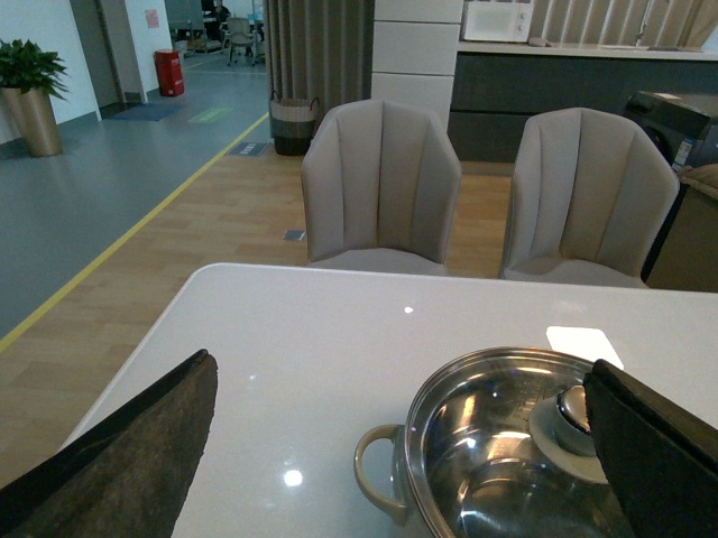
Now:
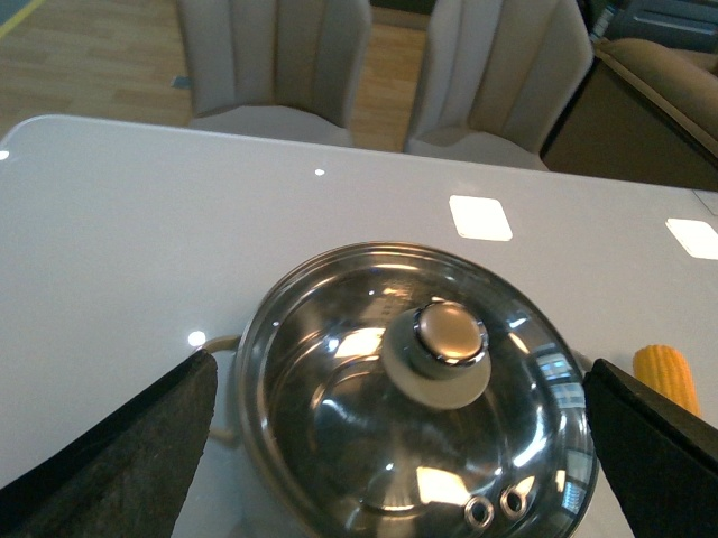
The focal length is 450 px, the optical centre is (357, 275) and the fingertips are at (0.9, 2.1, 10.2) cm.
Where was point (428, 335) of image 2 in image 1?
[573, 414]
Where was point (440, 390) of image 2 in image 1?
[590, 466]
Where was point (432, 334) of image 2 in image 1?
[576, 413]
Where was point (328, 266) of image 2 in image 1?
[467, 369]
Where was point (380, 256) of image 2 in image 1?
[512, 360]
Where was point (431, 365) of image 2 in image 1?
[580, 441]
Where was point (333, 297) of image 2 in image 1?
[474, 398]
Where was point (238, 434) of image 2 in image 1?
[409, 506]
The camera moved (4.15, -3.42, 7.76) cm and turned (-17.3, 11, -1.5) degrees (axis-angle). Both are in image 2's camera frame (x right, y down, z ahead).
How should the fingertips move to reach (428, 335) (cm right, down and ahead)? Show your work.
Match in image 1: (573, 414)
Lens distortion: small
Corrected for the turn = (573, 414) rotated by (17.3, -11, 1.5) degrees = (466, 273)
Shift in y = 273 - 335 = -62 px
Pixels from centre = 273 - 275 = -2 px
Depth = (focal length * move down - pixels from centre * move ahead) / shift = (450 * (-3.42) - (-2) * 7.76) / (-62) = (-1539 - (-15.52)) / (-62) = -1523.48 / (-62) = 24.6 cm
Right of the camera = (x - centre x) * depth / focal length = (428 - 357) * 24.6 / 450 = 3.9 cm
Down from the camera = (y - centre y) * depth / focal length = (335 - 275) * 24.6 / 450 = 3.3 cm
Offset = (right, down, depth) - fingertips = (3.9, 3.3, 24.6) - (0.9, 2.1, 10.2) = (3.0, 1.2, 14.4) cm
Between the fingers? no
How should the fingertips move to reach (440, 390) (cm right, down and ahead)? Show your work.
Match in image 1: (590, 466)
Lens distortion: small
Corrected for the turn = (590, 466) rotated by (17.3, -11, 1.5) degrees = (474, 316)
Shift in y = 316 - 390 = -74 px
Pixels from centre = 316 - 275 = 41 px
Depth = (focal length * move down - pixels from centre * move ahead) / shift = (450 * (-3.42) - 41 * 7.76) / (-74) = (-1539 - 318.16) / (-74) = -1857.16 / (-74) = 25.1 cm
Right of the camera = (x - centre x) * depth / focal length = (440 - 357) * 25.1 / 450 = 4.6 cm
Down from the camera = (y - centre y) * depth / focal length = (390 - 275) * 25.1 / 450 = 6.4 cm
Offset = (right, down, depth) - fingertips = (4.6, 6.4, 25.1) - (0.9, 2.1, 10.2) = (3.7, 4.3, 14.9) cm
Between the fingers? no
